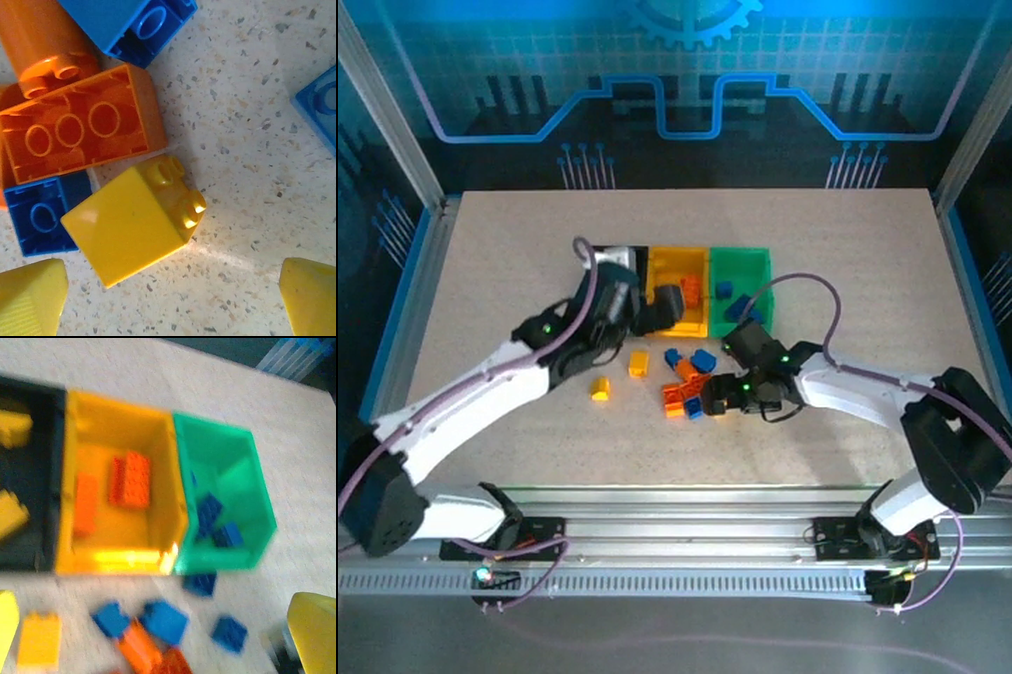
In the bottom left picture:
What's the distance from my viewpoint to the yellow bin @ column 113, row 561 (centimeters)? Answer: 26.5 cm
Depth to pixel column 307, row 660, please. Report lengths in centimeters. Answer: 8.7 cm
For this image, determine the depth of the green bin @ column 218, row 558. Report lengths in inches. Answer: 12.6 in
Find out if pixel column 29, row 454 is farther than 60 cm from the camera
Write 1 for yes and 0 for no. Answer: 0
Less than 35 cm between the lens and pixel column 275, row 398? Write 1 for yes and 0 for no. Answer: 0
